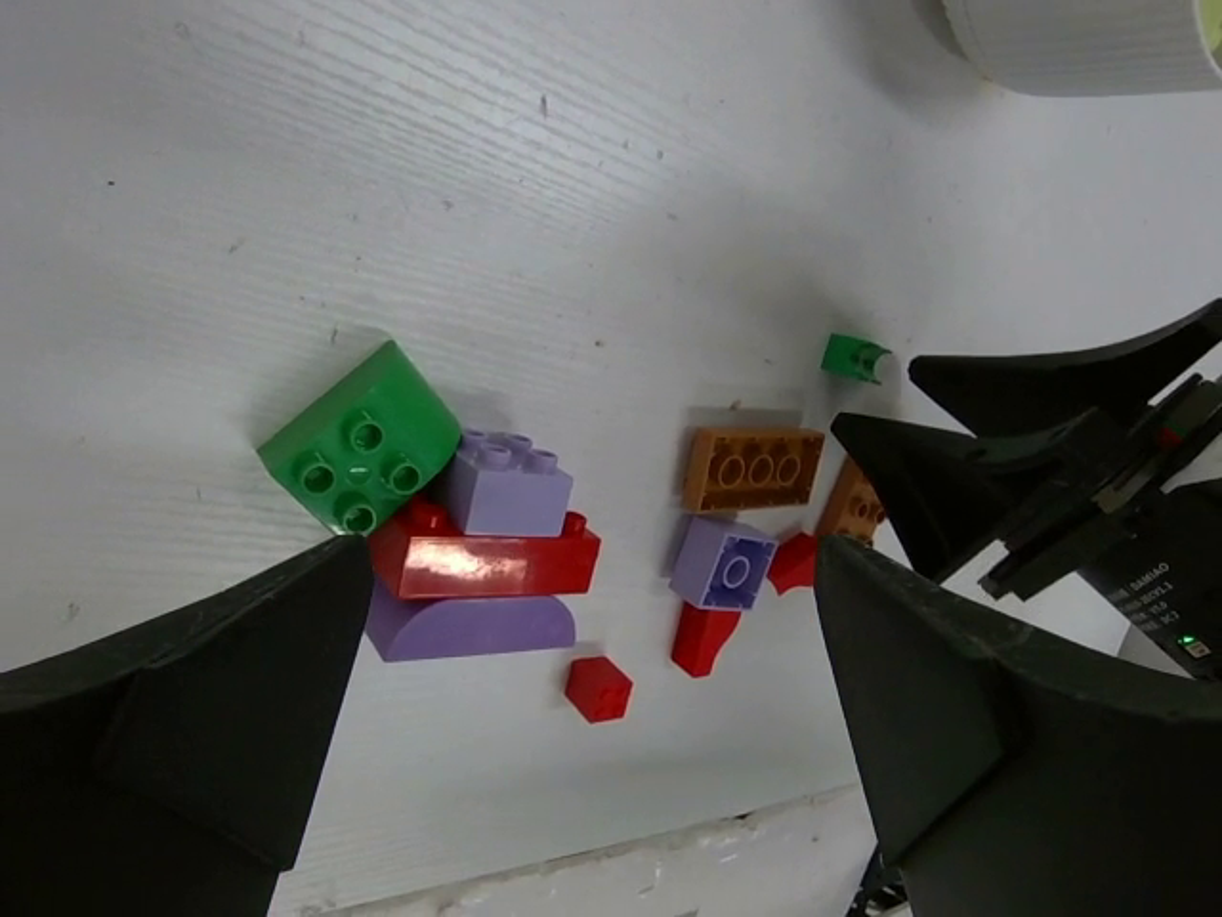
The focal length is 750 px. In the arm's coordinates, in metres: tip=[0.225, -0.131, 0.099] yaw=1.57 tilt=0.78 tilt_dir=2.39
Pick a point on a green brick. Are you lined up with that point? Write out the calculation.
Green brick: pixel (379, 434)
Spot straight below the gripper: (447, 453)
Gap right in the image ≈ -0.019 m
Gap up in the image ≈ 0.009 m
Image right, in the arm's axes = (cos(yaw), sin(yaw)) = (cos(1.57), sin(1.57)) = (0.001, 1.000)
Image up, in the arm's axes = (-sin(yaw), cos(yaw)) = (-1.000, 0.001)
Move = gap right × image right + gap up × image up = -0.019 × (0.001, 1.000) + 0.009 × (-1.000, 0.001) = (-0.009, -0.019) m
Goal = tip + move = (0.225, -0.131) + (-0.009, -0.019) = (0.216, -0.150) m
Distance to move = √((-0.009)² + (-0.019)²) = 0.021 m
Lined up (within 0.02 m)? 0.021 ≥ 0.02, so no
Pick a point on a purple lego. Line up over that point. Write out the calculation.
Purple lego: pixel (722, 562)
Spot straight below the gripper: (447, 453)
Gap right in the image ≈ 0.107 m
Gap up in the image ≈ -0.067 m
Image right, in the arm's axes = (cos(yaw), sin(yaw)) = (cos(1.57), sin(1.57)) = (0.001, 1.000)
Image up, in the arm's axes = (-sin(yaw), cos(yaw)) = (-1.000, 0.001)
Move = gap right × image right + gap up × image up = 0.107 × (0.001, 1.000) + (-0.067) × (-1.000, 0.001) = (0.067, 0.107) m
Goal = tip + move = (0.225, -0.131) + (0.067, 0.107) = (0.292, -0.024) m
Distance to move = √(0.067² + 0.107²) = 0.126 m
Lined up already (within 0.02 m)? 0.126 ≥ 0.02, so no
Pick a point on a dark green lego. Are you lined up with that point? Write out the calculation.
Dark green lego: pixel (850, 358)
Spot straight below the gripper: (447, 453)
Gap right in the image ≈ 0.178 m
Gap up in the image ≈ 0.003 m
Image right, in the arm's axes = (cos(yaw), sin(yaw)) = (cos(1.57), sin(1.57)) = (0.001, 1.000)
Image up, in the arm's axes = (-sin(yaw), cos(yaw)) = (-1.000, 0.001)
Move = gap right × image right + gap up × image up = 0.178 × (0.001, 1.000) + 0.003 × (-1.000, 0.001) = (-0.003, 0.178) m
Goal = tip + move = (0.225, -0.131) + (-0.003, 0.178) = (0.222, 0.047) m
Distance to move = √((-0.003)² + 0.178²) = 0.178 m
Lined up (within 0.02 m)? 0.178 ≥ 0.02, so no
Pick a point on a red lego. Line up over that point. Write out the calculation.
Red lego: pixel (596, 688)
Spot straight below the gripper: (447, 453)
Gap right in the image ≈ 0.052 m
Gap up in the image ≈ -0.105 m
Image right, in the arm's axes = (cos(yaw), sin(yaw)) = (cos(1.57), sin(1.57)) = (0.001, 1.000)
Image up, in the arm's axes = (-sin(yaw), cos(yaw)) = (-1.000, 0.001)
Move = gap right × image right + gap up × image up = 0.052 × (0.001, 1.000) + (-0.105) × (-1.000, 0.001) = (0.105, 0.052) m
Goal = tip + move = (0.225, -0.131) + (0.105, 0.052) = (0.330, -0.079) m
Distance to move = √(0.105² + 0.052²) = 0.117 m
Lined up already (within 0.02 m)? 0.117 ≥ 0.02, so no
